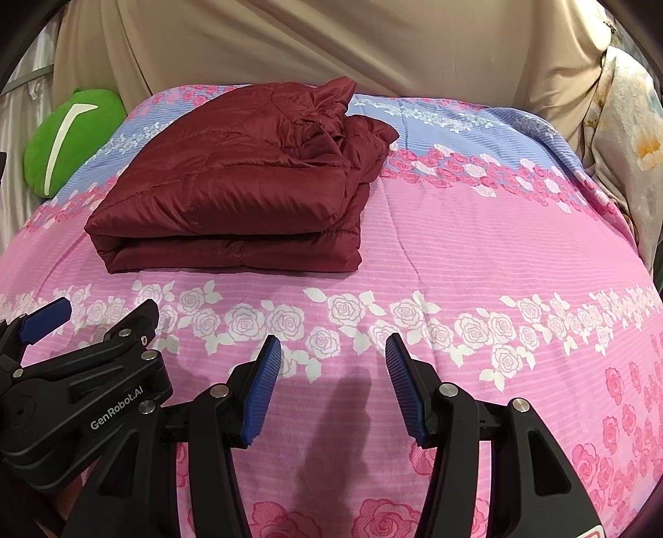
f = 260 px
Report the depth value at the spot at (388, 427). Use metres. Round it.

0.12m

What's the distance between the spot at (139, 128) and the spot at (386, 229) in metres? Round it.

0.63m

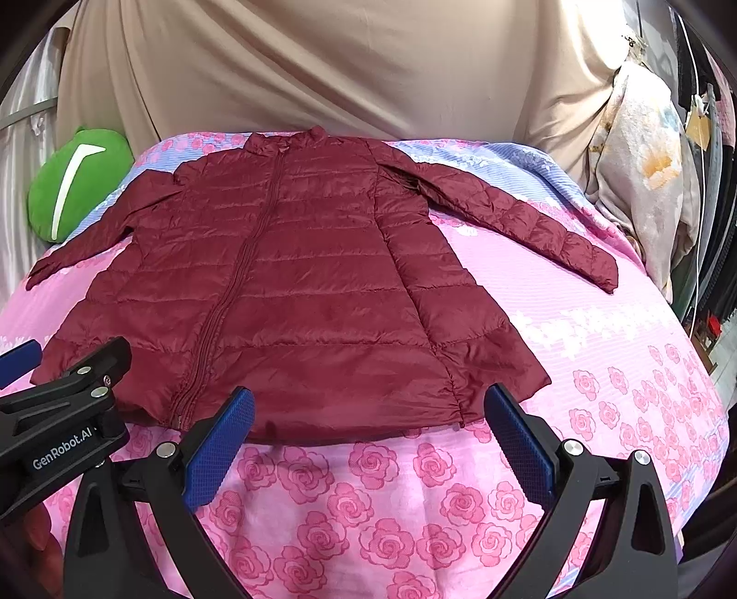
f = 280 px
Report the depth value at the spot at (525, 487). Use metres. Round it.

0.07m

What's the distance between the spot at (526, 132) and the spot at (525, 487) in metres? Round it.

0.85m

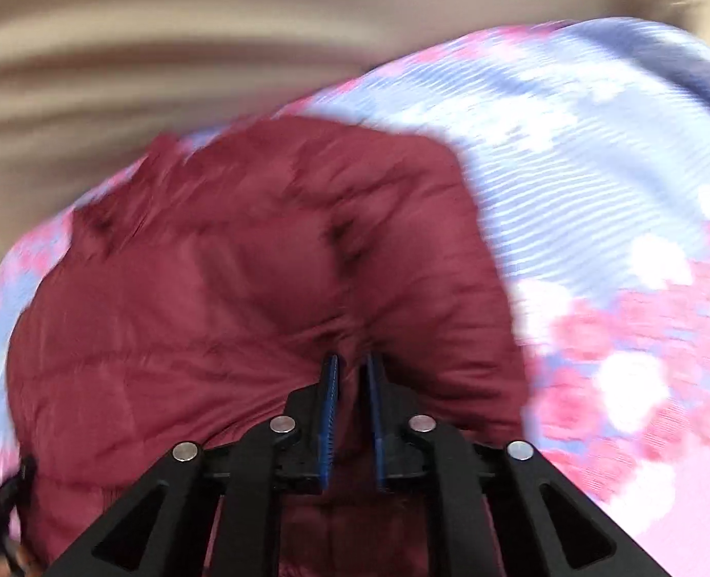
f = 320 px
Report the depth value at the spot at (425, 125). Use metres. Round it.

0.21m

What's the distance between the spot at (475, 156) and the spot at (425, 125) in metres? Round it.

0.05m

